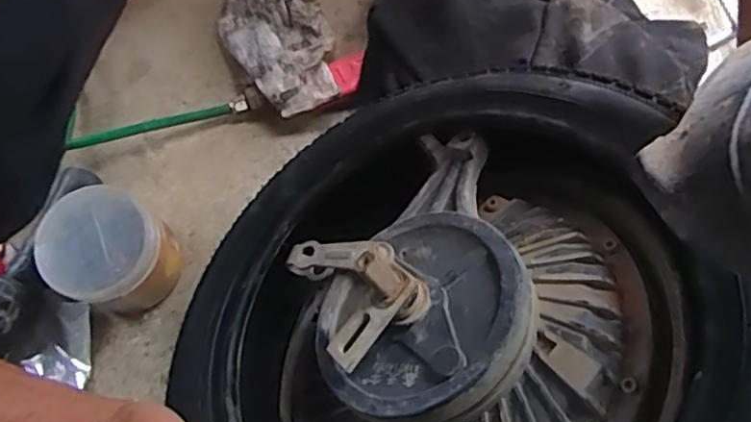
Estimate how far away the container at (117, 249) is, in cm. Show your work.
Opposite edges: (33, 253), (181, 253)
Actual size ≈ 11.2 cm
Size in the image = 181 − 33 = 148 px
Focal length ≈ 630 px
Depth = focal length × actual size ÷ size in the image = 630 × 11.2 ÷ 148 = 47.7 cm
